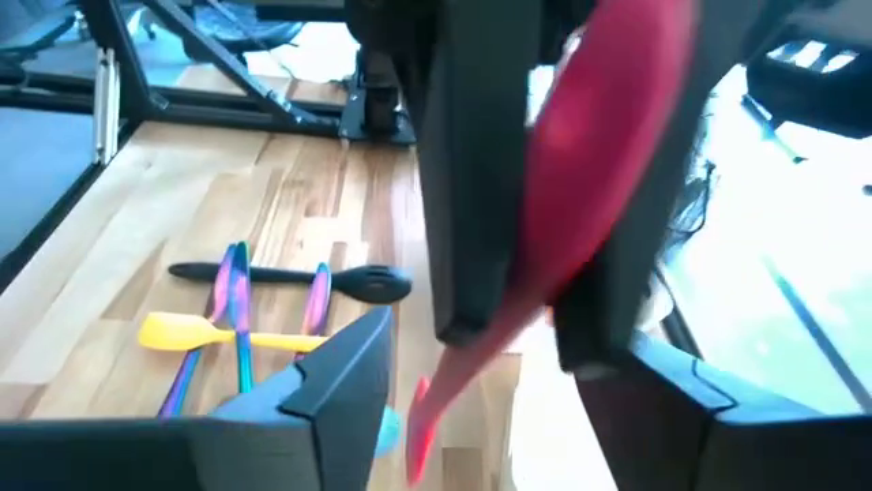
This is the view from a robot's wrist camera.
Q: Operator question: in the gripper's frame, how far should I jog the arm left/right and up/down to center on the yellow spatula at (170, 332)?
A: Move 26.9 centimetres to the left and 16.6 centimetres down.
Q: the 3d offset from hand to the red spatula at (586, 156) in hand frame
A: 0.5 centimetres to the right, 4.8 centimetres up and 4.9 centimetres back.
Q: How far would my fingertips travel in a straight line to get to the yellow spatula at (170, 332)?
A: Looks like 41.0 centimetres.
